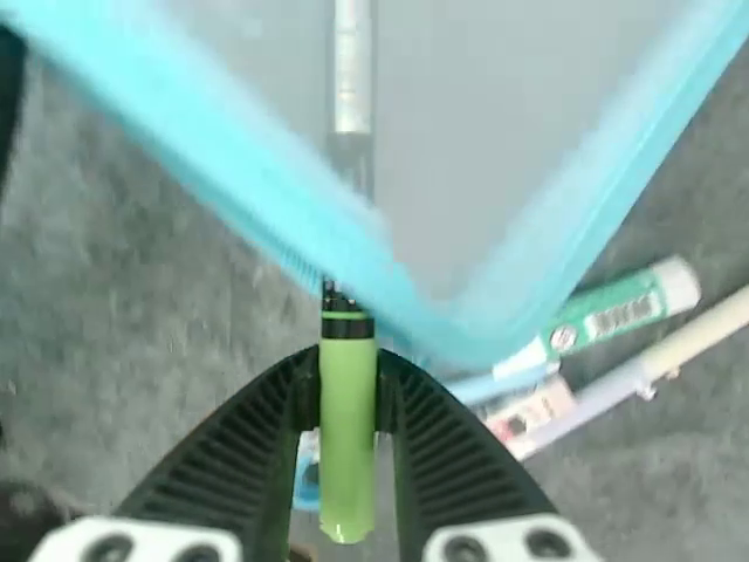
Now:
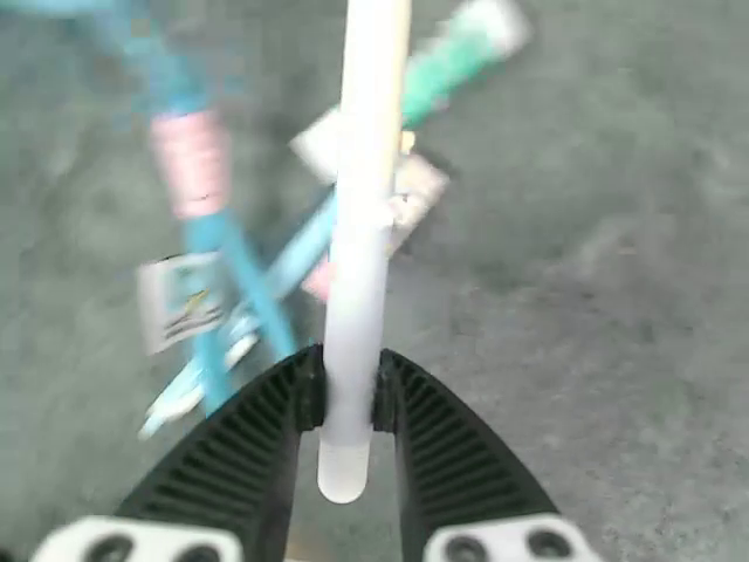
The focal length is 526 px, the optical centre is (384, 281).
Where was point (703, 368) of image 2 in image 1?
[707, 541]
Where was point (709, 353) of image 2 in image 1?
[717, 532]
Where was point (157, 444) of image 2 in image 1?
hidden
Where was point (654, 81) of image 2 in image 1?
out of view
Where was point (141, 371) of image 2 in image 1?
hidden
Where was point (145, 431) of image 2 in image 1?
hidden
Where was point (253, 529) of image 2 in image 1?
on the gripper
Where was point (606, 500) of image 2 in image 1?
out of view
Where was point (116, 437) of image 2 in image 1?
hidden
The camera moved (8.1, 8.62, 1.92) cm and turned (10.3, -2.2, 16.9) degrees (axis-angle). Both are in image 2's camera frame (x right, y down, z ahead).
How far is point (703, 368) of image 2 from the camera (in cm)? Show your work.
Match in image 1: (707, 541)
Lens distortion: small
Corrected for the turn = (707, 541) rotated by (-10.3, 2.2, -16.9) degrees = (854, 552)
Disparity in y = 552 - 368 = 184 px
Pixels from centre = 552 - 281 = 271 px
Depth = (focal length × move down - pixels from centre × move ahead) / disparity = (526 × 8.62 - 271 × 1.92) / 184 = (4534.12 - 520.32) / 184 = 4013.8 / 184 = 21.8 cm
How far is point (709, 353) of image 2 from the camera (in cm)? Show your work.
Match in image 1: (717, 532)
Lens distortion: small
Corrected for the turn = (717, 532) rotated by (-10.3, 2.2, -16.9) degrees = (860, 538)
Disparity in y = 538 - 353 = 185 px
Pixels from centre = 538 - 281 = 257 px
Depth = (focal length × move down - pixels from centre × move ahead) / disparity = (526 × 8.62 - 257 × 1.92) / 185 = (4534.12 - 493.44) / 185 = 4040.68 / 185 = 21.8 cm
